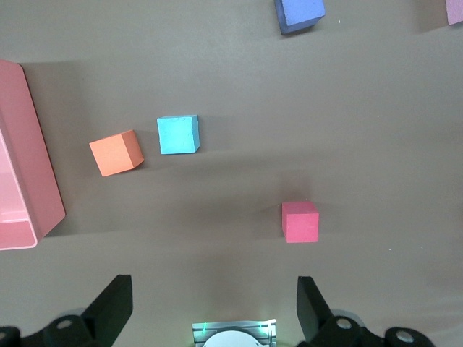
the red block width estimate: 0.066 metres
